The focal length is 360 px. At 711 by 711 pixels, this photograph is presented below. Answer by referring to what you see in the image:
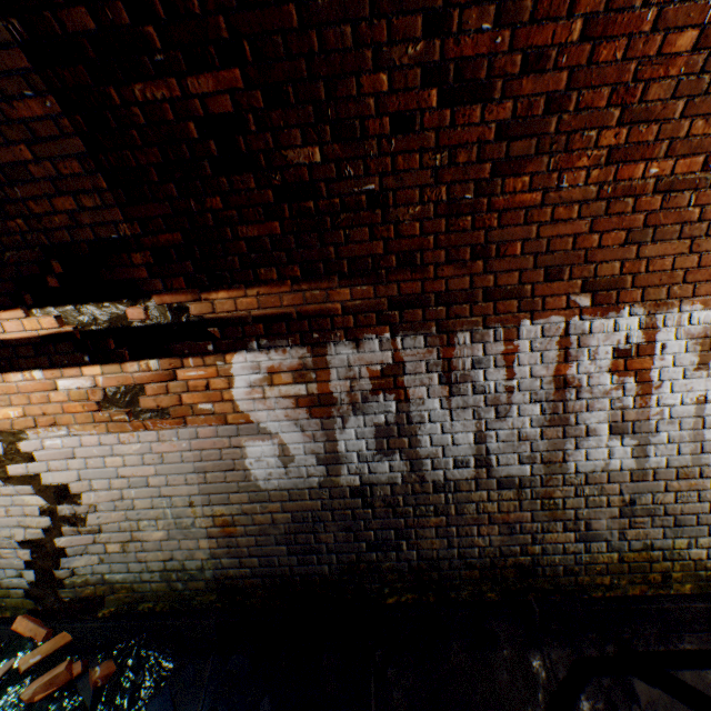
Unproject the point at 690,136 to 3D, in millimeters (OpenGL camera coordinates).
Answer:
(1792, 1174, -1902)

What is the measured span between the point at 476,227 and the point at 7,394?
3.60 metres

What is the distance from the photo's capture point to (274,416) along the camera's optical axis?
2.63 meters

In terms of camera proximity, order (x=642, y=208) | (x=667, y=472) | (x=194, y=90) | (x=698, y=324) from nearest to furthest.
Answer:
(x=194, y=90), (x=642, y=208), (x=698, y=324), (x=667, y=472)

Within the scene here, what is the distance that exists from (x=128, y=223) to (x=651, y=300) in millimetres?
3366

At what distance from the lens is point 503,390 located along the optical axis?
2.50 metres

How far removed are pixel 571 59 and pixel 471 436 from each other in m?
2.18

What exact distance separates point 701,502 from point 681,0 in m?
3.00

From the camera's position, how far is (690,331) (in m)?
2.36

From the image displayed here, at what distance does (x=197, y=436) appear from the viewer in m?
2.69

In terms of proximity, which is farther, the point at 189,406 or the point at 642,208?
the point at 189,406

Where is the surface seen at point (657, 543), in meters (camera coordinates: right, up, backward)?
(2.23, -1.39, -2.63)

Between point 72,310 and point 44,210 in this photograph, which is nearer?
point 44,210

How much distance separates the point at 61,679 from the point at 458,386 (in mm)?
3682

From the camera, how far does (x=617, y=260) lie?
7.37 ft

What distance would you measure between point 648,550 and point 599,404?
1.21 metres

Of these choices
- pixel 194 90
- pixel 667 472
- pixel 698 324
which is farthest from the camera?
pixel 667 472

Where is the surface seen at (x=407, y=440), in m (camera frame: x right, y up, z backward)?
(0.38, -0.62, -2.61)

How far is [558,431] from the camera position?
99.9 inches

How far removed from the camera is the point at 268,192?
2.08 meters

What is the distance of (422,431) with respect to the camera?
2.59 metres

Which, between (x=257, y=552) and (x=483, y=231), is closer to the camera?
(x=483, y=231)

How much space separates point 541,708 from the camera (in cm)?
236
